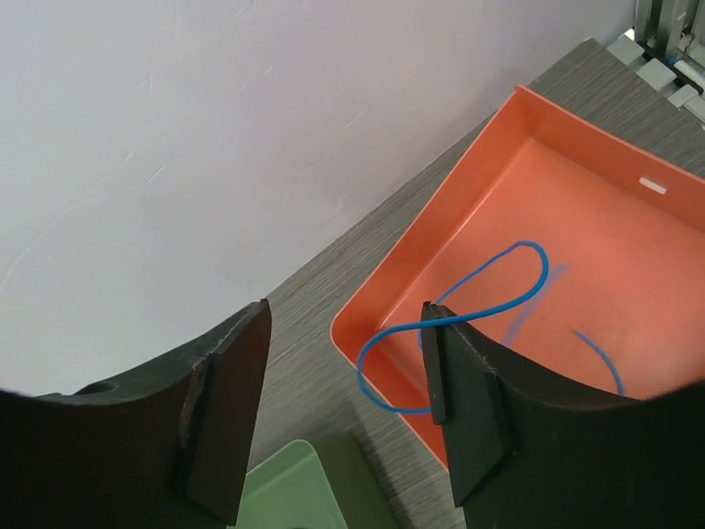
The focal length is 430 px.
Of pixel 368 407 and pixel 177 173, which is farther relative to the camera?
pixel 368 407

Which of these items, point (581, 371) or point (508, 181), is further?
point (508, 181)

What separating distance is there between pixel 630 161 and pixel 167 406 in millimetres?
251

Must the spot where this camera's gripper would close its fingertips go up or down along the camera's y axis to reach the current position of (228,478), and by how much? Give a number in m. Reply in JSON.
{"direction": "down", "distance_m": 0.034}

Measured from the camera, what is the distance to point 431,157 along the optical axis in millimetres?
338

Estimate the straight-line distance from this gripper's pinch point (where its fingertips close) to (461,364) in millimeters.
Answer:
54

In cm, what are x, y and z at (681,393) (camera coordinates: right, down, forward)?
(3.1, 1.2, 4.0)

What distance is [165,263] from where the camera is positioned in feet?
0.982

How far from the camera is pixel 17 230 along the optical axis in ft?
0.735

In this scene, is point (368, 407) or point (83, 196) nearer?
point (83, 196)

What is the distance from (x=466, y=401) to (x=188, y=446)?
59mm

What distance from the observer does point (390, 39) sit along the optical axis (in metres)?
0.229

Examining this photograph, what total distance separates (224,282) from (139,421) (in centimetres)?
30.2

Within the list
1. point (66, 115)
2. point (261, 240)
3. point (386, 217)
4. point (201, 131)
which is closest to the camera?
point (66, 115)

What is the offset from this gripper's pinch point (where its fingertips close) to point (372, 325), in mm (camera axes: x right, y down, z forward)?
(17, 29, 178)

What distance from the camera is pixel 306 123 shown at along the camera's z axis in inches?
9.96

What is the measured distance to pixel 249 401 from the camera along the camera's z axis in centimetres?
12.1

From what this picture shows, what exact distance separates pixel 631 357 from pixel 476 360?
0.213 metres

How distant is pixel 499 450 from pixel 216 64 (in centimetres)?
19.7

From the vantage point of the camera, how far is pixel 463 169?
274 millimetres

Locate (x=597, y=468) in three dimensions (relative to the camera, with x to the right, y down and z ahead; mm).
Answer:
(29, 25, 52)

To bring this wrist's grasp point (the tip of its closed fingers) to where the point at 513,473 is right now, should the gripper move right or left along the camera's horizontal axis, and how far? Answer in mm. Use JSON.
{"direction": "right", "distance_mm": 29}

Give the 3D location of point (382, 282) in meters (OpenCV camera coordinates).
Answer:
(0.020, 0.013, 0.298)

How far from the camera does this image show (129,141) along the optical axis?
21.1 centimetres

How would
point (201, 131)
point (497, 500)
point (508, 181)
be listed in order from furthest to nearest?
point (508, 181), point (201, 131), point (497, 500)

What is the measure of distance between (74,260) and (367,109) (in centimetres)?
20.1

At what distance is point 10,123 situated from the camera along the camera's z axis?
7.10 inches
